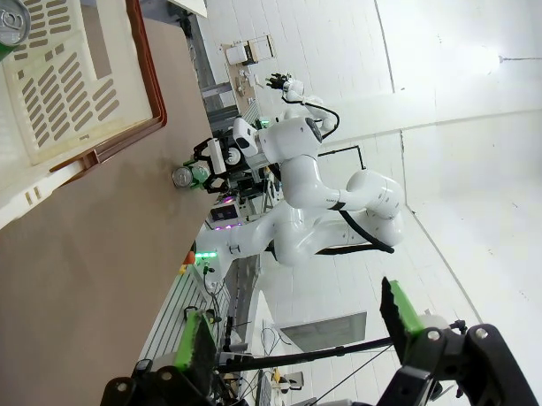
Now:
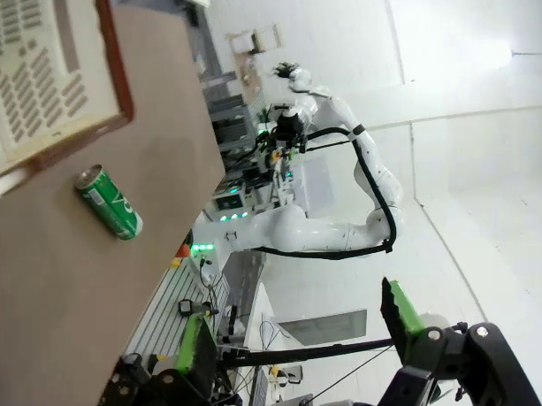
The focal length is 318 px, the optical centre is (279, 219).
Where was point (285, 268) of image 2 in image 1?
[279, 277]
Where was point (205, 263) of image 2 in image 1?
[208, 270]
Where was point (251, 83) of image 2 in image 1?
[245, 94]
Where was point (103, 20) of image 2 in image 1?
[134, 28]
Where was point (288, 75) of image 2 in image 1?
[281, 86]
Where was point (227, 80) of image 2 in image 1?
[221, 91]
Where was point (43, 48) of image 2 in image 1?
[73, 53]
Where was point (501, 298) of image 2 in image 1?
[496, 300]
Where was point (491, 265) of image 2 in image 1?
[484, 268]
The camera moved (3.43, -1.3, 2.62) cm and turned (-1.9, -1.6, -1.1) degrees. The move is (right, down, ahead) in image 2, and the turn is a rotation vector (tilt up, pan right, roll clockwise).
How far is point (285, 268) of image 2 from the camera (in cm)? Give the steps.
Match in image 1: (279, 277)
Lens distortion: small
With the camera's turn undone = (279, 277) rotated by (1.9, 1.6, 1.1) degrees = (287, 266)
Parallax in x = 287 − 285 = 2 px, too small to triangulate
Depth by eye ≈ 365.8 cm
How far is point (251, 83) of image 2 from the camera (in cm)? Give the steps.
Match in image 1: (245, 94)
Lens distortion: too large to triangulate
Depth by eye ≈ 243.0 cm
